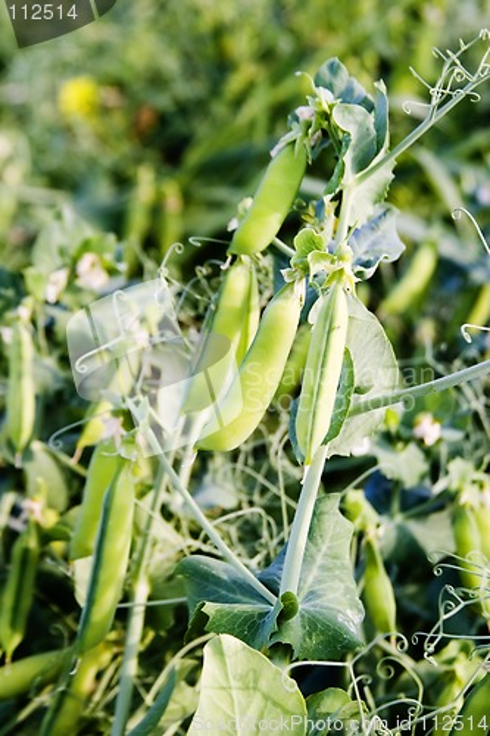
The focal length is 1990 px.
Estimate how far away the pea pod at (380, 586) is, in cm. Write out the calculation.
Endpoints: (368, 538), (385, 634)
Actual size ≈ 4.2 cm
Size in the image = √((385 − 368)² + (634 − 538)²) = 97 px
Distance = focal length × actual size ÷ size in the image = 1990 × 4.2 ÷ 97 = 86.2 cm
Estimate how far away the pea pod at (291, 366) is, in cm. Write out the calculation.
Endpoints: (307, 323), (279, 400)
Actual size ≈ 4.0 cm
Size in the image = √((307 − 279)² + (400 − 323)²) = 82 px
Distance = focal length × actual size ÷ size in the image = 1990 × 4.0 ÷ 82 = 97.1 cm
